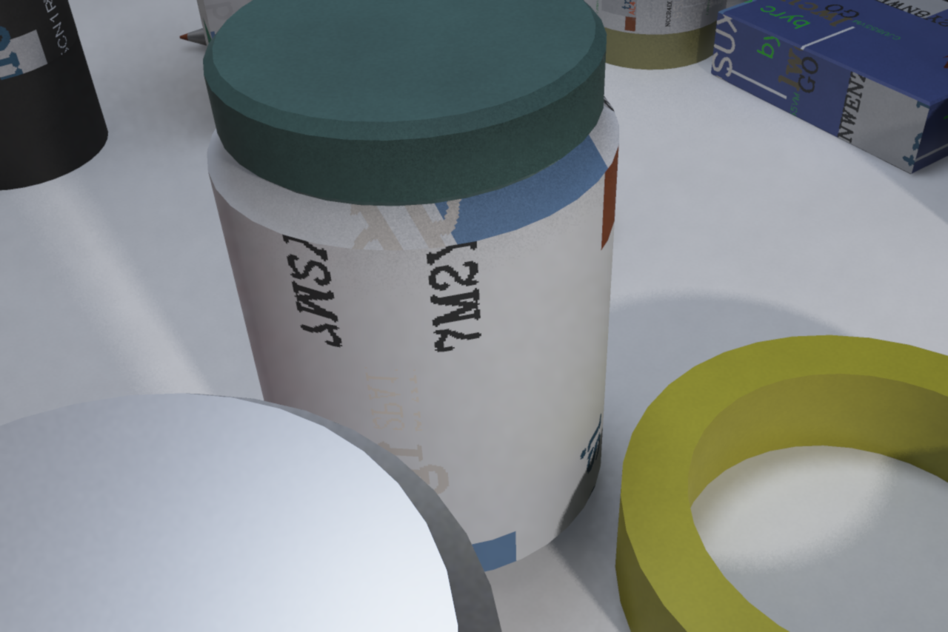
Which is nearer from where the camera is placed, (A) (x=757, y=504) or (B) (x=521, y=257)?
(B) (x=521, y=257)

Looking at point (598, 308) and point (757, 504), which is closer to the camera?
point (598, 308)

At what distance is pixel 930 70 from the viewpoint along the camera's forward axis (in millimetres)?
337

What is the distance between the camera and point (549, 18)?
0.177 m

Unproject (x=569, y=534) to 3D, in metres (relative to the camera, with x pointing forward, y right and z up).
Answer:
(0.229, 0.022, -0.050)

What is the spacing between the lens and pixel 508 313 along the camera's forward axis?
0.566 ft

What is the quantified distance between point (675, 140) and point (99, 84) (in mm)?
234

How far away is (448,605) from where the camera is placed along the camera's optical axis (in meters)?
0.088

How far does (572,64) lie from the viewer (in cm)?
16.2

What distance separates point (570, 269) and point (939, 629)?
0.111 m

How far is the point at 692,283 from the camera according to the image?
298mm

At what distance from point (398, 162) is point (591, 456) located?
0.310 feet

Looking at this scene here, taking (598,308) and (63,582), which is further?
(598,308)

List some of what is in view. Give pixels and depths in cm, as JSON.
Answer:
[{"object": "jar", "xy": [429, 237], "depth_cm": 16.0}]

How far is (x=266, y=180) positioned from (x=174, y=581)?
0.287ft

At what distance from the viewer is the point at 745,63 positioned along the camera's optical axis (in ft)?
1.249

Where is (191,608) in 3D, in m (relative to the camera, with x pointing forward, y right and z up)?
(0.088, -0.025, -0.026)

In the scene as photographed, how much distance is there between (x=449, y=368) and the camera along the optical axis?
0.176 meters
